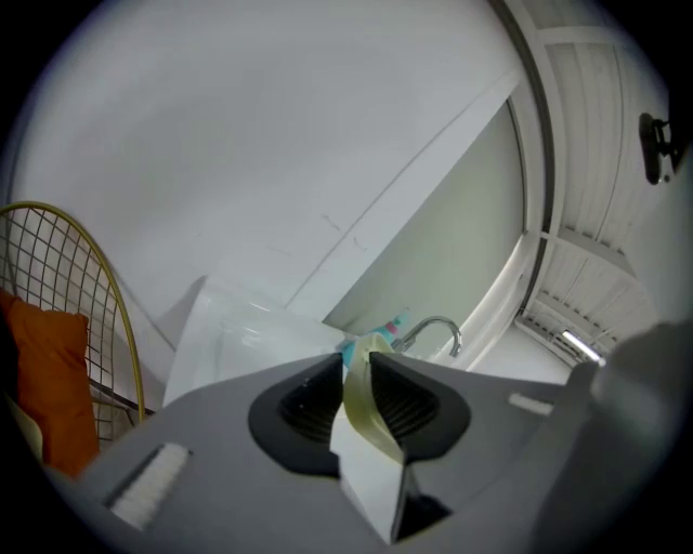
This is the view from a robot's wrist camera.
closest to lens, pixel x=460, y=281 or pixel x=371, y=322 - pixel x=371, y=322
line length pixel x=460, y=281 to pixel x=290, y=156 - 43.3 inches
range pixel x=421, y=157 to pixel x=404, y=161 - 2.1 inches
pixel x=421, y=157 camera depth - 11.5 inches
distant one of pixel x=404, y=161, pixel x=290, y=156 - pixel x=404, y=161
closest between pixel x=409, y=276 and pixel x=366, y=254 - pixel x=366, y=254
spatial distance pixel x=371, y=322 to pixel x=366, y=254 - 17.1 inches
